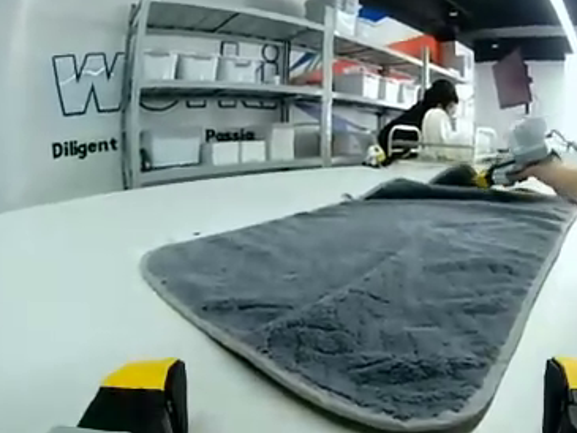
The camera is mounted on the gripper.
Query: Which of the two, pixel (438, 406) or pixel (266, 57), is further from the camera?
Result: It would be pixel (266, 57).
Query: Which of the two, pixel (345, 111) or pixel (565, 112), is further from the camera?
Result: It would be pixel (565, 112).
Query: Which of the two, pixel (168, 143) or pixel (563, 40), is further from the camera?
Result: It would be pixel (563, 40).
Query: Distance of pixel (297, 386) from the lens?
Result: 13 centimetres from the camera.
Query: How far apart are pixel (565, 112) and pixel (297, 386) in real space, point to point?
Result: About 671 centimetres apart.
